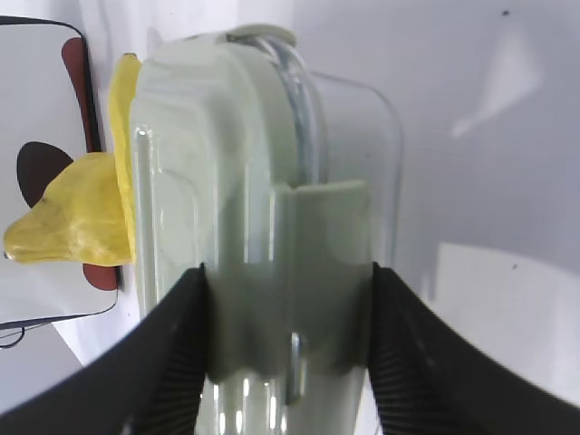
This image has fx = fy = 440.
**Question:** At what distance from the camera does the surface at (x=414, y=161) appear in mm?
**Answer:** 142mm

**Question:** Is it the surface at (x=14, y=119) or the surface at (x=123, y=410) that's farther from the camera?
**Answer:** the surface at (x=14, y=119)

**Question:** How much deeper does the surface at (x=386, y=91) sit in the image than the surface at (x=415, y=415) in mm?
**Answer:** 70mm

**Question:** The surface at (x=537, y=281) — depth in mm?
**Answer:** 119mm

